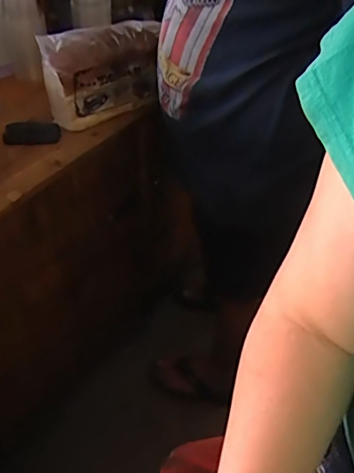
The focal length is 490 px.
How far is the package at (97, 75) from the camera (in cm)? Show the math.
Edges: (43, 75), (156, 75)
Physical span: about 22.0 cm
Apparent span = 156 - 43 = 113 px
Distance from the camera = focal length * physical span / apparent span = 490 * 22.0 / 113 = 95.4 cm
